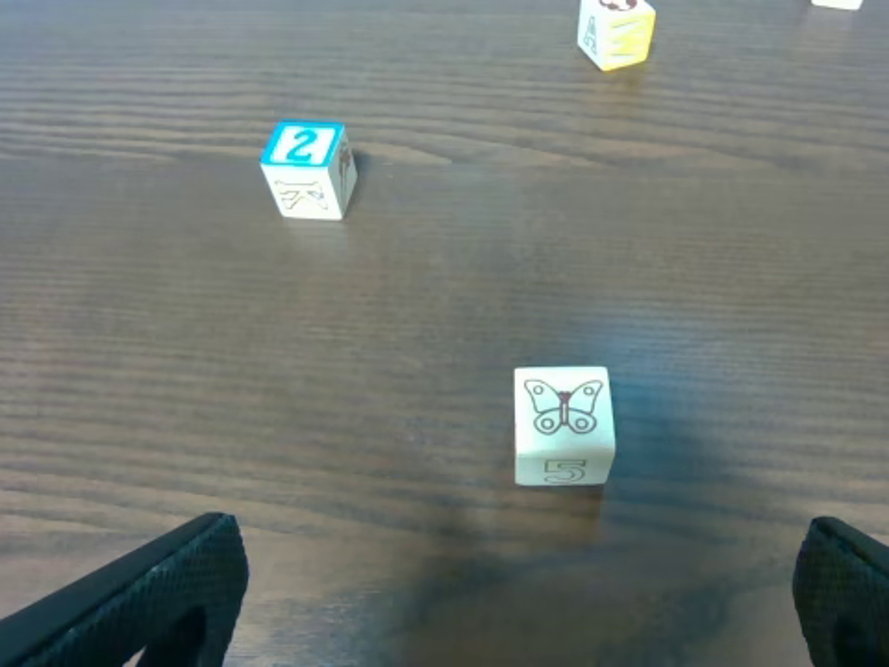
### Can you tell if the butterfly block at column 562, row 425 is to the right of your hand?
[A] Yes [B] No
A

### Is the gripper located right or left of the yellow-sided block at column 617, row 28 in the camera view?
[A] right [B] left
B

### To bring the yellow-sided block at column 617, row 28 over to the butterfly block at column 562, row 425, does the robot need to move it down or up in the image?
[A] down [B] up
A

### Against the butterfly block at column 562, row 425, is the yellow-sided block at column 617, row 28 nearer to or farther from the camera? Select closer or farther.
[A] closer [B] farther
B

